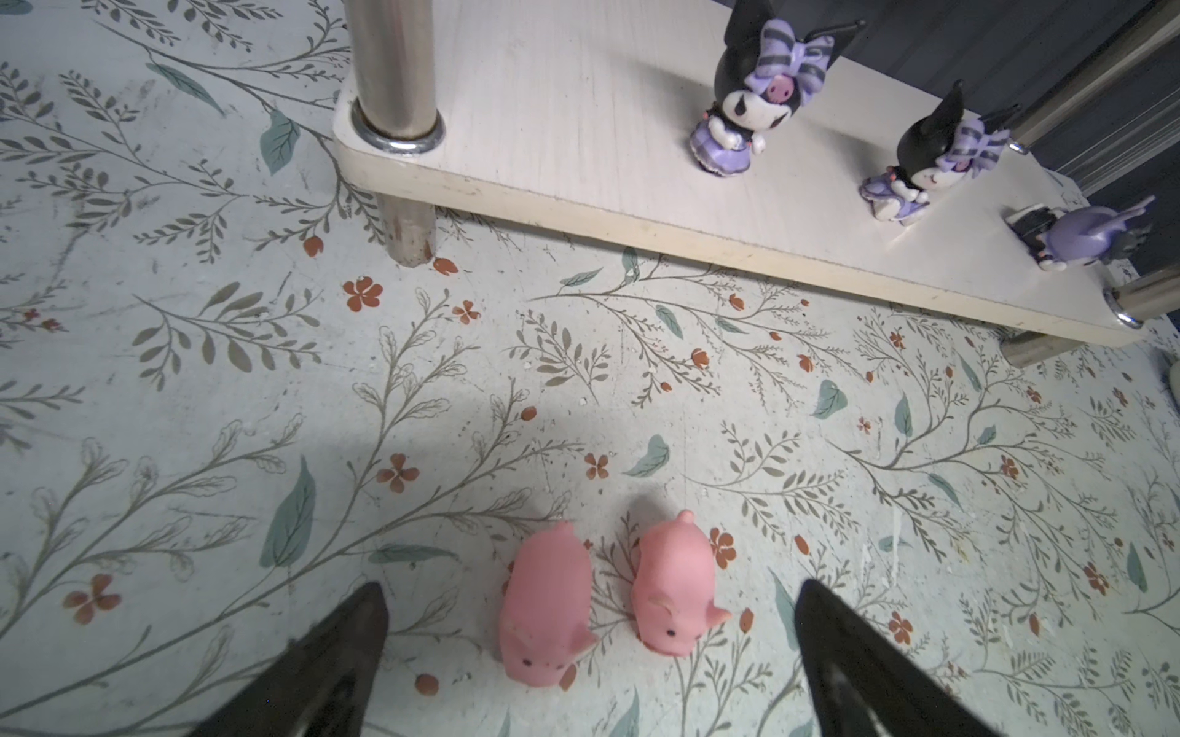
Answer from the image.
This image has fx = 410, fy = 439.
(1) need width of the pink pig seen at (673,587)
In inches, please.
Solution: Around 1.3 in.
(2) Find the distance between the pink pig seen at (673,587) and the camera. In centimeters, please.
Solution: Around 15.5 cm.
